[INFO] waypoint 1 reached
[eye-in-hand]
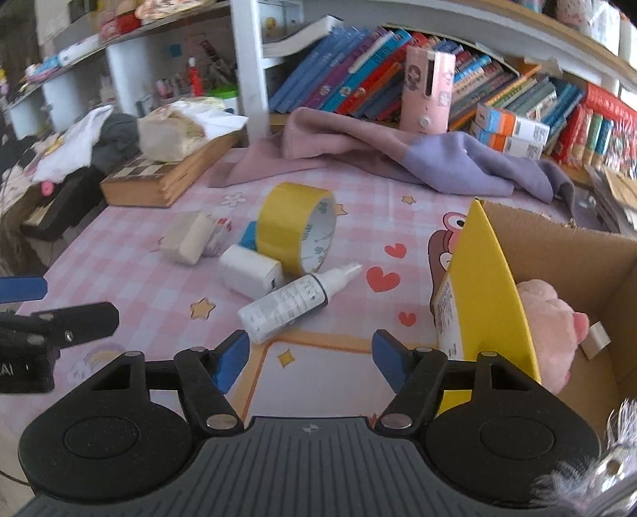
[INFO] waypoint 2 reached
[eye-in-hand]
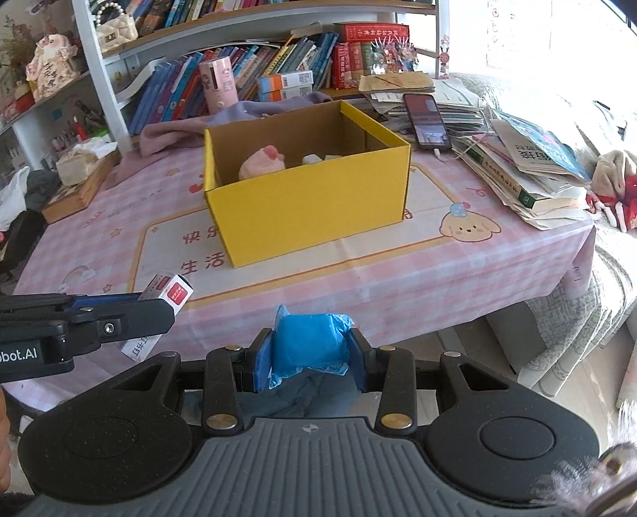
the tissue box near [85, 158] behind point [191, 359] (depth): 0.16 metres
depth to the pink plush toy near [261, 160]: 0.41 metres
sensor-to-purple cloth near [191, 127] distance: 0.62 metres
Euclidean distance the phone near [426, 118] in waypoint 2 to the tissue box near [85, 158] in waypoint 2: 0.78 metres
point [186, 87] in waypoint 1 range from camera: 0.64 metres
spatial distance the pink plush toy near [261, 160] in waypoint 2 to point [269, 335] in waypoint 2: 0.33 metres
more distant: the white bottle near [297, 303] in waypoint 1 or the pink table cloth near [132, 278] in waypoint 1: the pink table cloth
